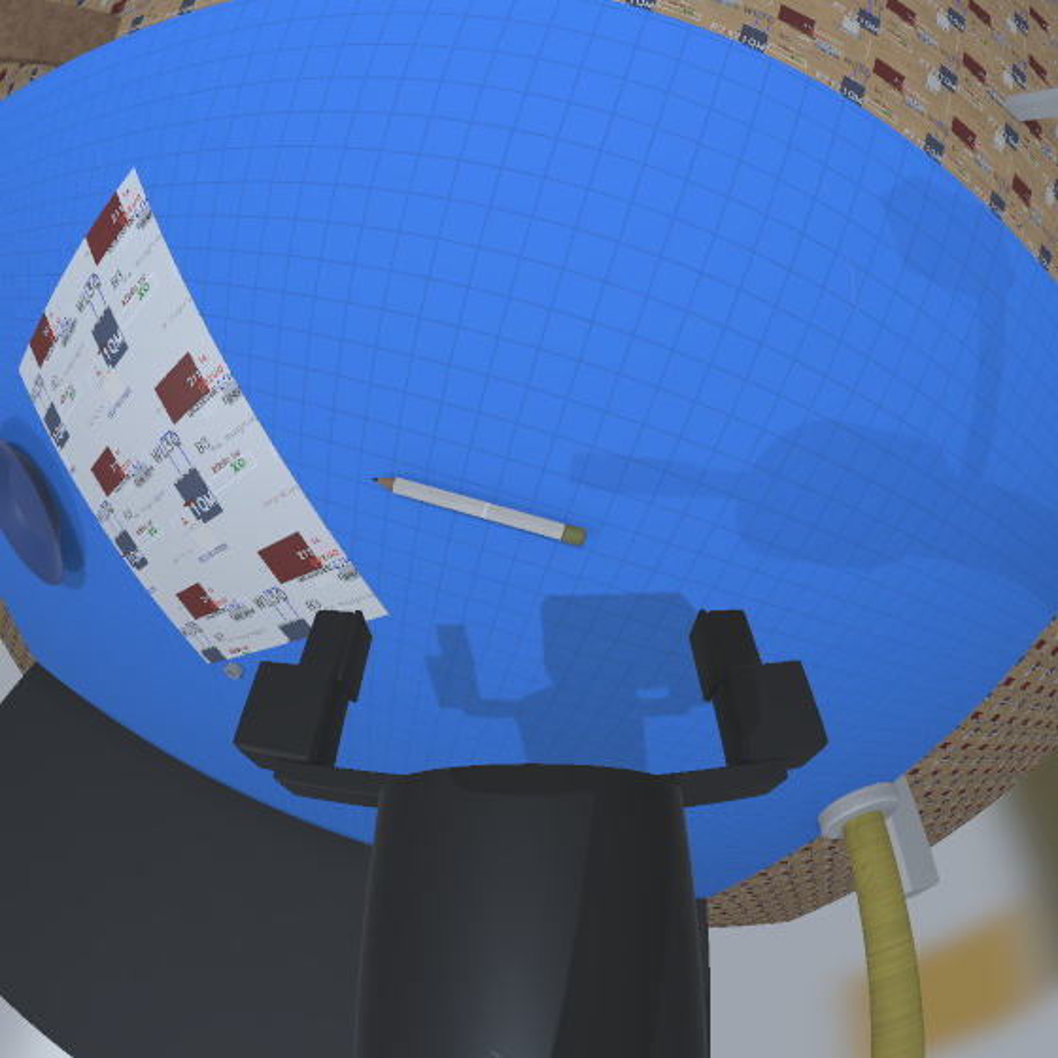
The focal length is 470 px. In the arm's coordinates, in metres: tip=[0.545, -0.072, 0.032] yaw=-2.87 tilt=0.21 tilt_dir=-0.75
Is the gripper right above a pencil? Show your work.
Pencil: pixel (484, 511)
Where the gripper would land: (552, 491)
Offset right in the image ≈ -0.029 m
Offset up in the image ≈ -0.007 m
Image right, in the arm's axes = (cos(yaw), sin(yaw)) = (cos(-2.87), sin(-2.87)) = (-0.963, -0.268)
Image up, in the arm's axes = (-sin(yaw), cos(yaw)) = (0.268, -0.963)
Move = offset right * image right + offset up * image up = -0.029 * (-0.963, -0.268) + (-0.007) * (0.268, -0.963) = (0.026, 0.015) m
New position = tip + move = (0.545, -0.072) + (0.026, 0.015) = (0.571, -0.057) m
Distance to move = sqrt(0.026^2 + 0.015^2) = 0.030 m
Lined up (within 0.02 m)? 0.030 >= 0.02, so no
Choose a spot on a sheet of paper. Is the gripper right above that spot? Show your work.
Sheet of paper: pixel (178, 448)
Where the gripper would land: (552, 491)
Offset right in the image ≈ -0.212 m
Offset up in the image ≈ 0.021 m
Image right, in the arm's axes = (cos(yaw), sin(yaw)) = (cos(-2.87), sin(-2.87)) = (-0.963, -0.268)
Image up, in the arm's axes = (-sin(yaw), cos(yaw)) = (0.268, -0.963)
Move = offset right * image right + offset up * image up = -0.212 * (-0.963, -0.268) + 0.021 * (0.268, -0.963) = (0.210, 0.037) m
New position = tip + move = (0.545, -0.072) + (0.210, 0.037) = (0.755, -0.035) m
Distance to move = sqrt(0.210^2 + 0.037^2) = 0.213 m
Lined up (within 0.02 m)? 0.213 >= 0.02, so no
